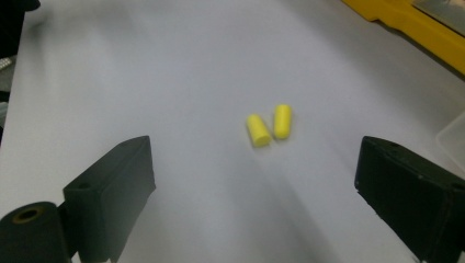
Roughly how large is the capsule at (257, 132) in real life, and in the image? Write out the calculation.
True size ≈ 2.3 cm
Endpoints: (250, 117), (264, 145)
Size in the image = sqrt((264 - 250)^2 + (145 - 117)^2) = 31 px
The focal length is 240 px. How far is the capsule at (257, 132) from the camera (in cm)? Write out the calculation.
Depth = focal length * true size / size in the image = 240 * 2.3 / 31 = 17.8 cm
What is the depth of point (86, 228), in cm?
6.1
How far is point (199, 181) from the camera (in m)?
0.161
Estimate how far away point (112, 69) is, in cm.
23.2
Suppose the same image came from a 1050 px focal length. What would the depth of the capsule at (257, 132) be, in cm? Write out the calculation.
Depth = focal length * true size / size in the image = 1050 * 2.3 / 31 = 77.9 cm
